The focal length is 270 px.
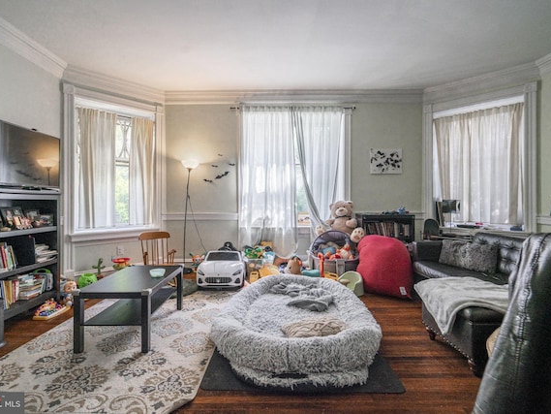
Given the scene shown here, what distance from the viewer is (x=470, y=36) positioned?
9.75 feet

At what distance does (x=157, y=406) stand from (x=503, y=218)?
4.59m

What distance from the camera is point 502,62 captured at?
3567 mm

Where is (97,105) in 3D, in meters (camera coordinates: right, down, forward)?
(-2.55, -1.45, 3.83)

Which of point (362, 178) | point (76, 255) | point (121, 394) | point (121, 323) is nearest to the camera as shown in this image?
point (121, 394)

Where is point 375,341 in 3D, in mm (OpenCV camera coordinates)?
(635, 861, 1771)

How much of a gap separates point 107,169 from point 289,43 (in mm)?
3016

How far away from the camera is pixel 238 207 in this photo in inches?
173

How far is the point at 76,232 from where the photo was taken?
357 cm

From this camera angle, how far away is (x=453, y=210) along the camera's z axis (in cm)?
403

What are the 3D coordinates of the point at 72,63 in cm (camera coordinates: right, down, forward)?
(-261, -184, 343)

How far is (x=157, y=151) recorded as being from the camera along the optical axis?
4.26m

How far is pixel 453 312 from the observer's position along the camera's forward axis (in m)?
1.86

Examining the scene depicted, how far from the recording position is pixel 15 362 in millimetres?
1815

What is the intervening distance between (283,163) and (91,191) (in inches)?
111

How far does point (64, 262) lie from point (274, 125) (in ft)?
11.5

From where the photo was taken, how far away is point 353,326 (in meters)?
1.96

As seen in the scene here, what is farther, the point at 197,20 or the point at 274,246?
the point at 274,246

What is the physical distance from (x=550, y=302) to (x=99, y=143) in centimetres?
465

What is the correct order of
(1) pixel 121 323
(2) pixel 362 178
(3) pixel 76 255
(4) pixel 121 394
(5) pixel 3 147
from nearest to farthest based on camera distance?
(4) pixel 121 394
(1) pixel 121 323
(5) pixel 3 147
(3) pixel 76 255
(2) pixel 362 178

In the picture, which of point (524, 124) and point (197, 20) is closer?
point (197, 20)

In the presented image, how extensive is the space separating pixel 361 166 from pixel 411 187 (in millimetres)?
853

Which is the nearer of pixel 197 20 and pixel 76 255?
pixel 197 20
